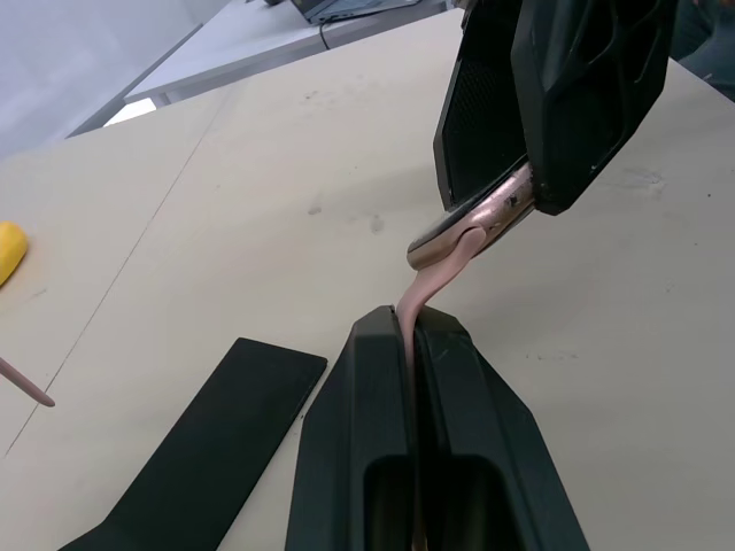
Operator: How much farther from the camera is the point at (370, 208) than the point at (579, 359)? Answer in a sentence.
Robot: The gap is 11.7 centimeters.
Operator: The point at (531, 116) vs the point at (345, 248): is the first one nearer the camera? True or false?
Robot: True
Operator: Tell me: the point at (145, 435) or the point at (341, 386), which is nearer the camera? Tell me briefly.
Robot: Closer: the point at (341, 386)
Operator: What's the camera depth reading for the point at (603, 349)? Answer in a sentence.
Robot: The point at (603, 349) sits about 16.2 centimeters away.
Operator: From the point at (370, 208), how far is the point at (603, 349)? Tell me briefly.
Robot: ~15.8 centimeters
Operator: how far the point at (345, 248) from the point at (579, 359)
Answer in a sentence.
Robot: They're about 13.8 centimeters apart.
